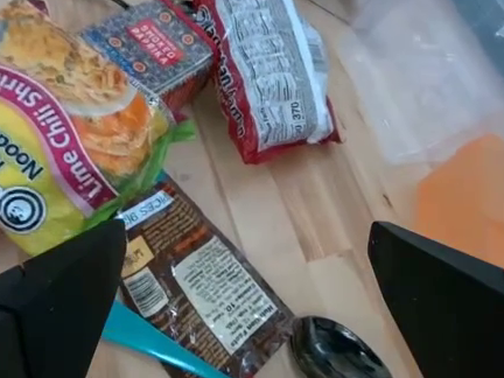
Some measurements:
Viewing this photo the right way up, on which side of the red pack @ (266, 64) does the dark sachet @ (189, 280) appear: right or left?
left

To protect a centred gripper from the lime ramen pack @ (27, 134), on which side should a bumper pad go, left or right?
left

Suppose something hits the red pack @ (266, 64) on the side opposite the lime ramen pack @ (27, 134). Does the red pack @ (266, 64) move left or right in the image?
left

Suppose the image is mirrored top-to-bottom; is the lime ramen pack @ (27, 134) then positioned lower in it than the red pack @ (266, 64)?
no

